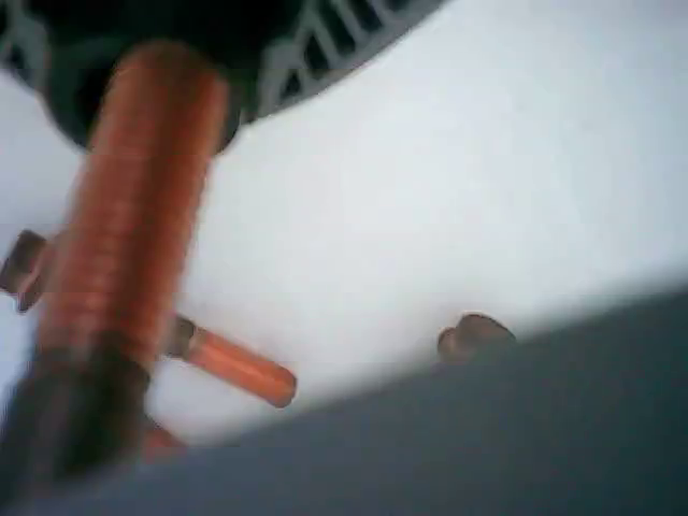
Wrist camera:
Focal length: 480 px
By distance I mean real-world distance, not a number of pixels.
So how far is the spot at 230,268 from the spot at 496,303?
5.8 inches
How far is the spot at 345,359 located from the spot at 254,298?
2.4 inches
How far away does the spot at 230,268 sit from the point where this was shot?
10.7 inches
